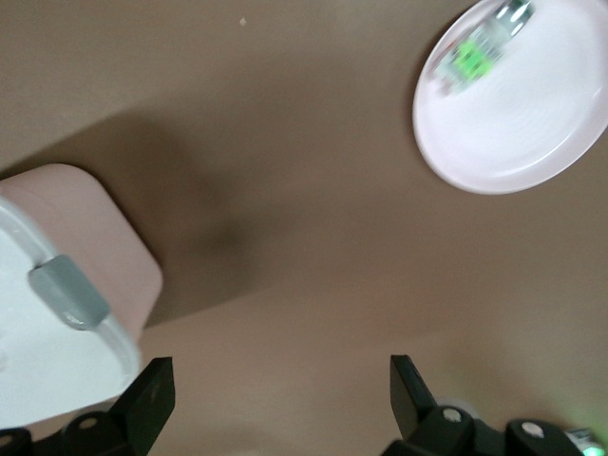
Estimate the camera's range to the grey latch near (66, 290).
29.0 cm
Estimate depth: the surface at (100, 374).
33.5 cm
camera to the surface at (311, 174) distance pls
40.0 cm
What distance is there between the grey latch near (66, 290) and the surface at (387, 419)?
50.3 cm
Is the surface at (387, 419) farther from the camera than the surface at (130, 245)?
Yes
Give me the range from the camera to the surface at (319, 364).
53.2 cm
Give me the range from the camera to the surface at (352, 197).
41.0 cm
